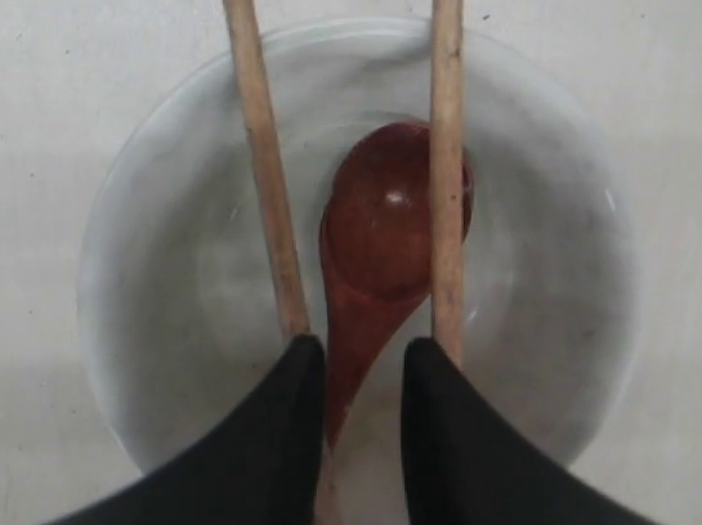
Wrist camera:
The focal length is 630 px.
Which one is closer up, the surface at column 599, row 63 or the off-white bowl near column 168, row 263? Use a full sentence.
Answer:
Comparing the surface at column 599, row 63 with the off-white bowl near column 168, row 263, the nearer to the camera is the off-white bowl near column 168, row 263.
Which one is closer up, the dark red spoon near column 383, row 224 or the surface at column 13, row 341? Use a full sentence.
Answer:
Comparing the dark red spoon near column 383, row 224 with the surface at column 13, row 341, the nearer to the camera is the dark red spoon near column 383, row 224.
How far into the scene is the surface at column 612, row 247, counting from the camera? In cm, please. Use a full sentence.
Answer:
The estimated depth of the surface at column 612, row 247 from the camera is 15.1 cm.
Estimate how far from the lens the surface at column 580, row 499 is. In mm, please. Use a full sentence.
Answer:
The depth of the surface at column 580, row 499 is 69 mm.
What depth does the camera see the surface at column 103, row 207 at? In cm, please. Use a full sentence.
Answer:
The estimated depth of the surface at column 103, row 207 from the camera is 13.7 cm.
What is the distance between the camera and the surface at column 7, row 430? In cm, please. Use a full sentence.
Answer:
The camera sees the surface at column 7, row 430 at a depth of 20.4 cm.
